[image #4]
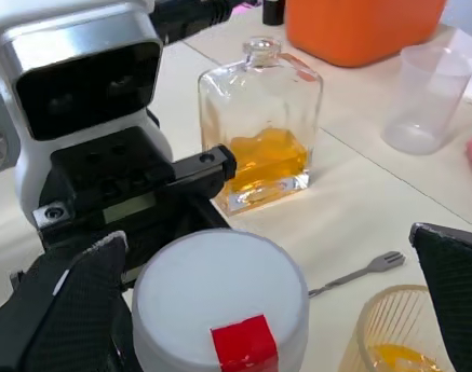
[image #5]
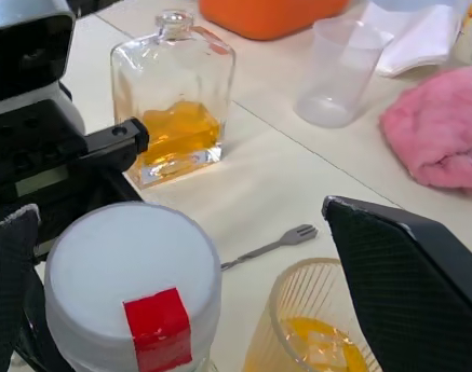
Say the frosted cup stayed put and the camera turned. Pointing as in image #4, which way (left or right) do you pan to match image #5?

right

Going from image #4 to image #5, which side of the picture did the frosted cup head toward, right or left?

left

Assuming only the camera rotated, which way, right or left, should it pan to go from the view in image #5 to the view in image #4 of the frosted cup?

left

